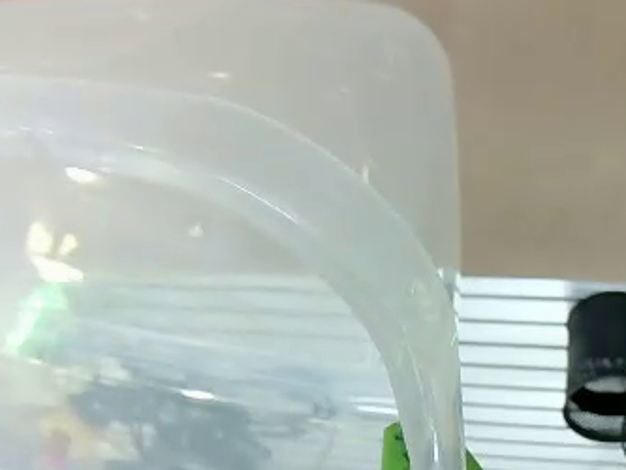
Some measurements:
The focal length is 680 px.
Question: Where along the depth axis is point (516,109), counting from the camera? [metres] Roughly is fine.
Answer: about 0.30 metres

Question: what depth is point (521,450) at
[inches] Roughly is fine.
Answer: about 27 inches

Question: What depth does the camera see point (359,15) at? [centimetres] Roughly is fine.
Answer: about 29 centimetres

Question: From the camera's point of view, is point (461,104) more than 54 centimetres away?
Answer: no

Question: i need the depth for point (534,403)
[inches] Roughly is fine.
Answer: about 25 inches

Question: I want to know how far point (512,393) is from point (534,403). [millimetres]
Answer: about 26 millimetres

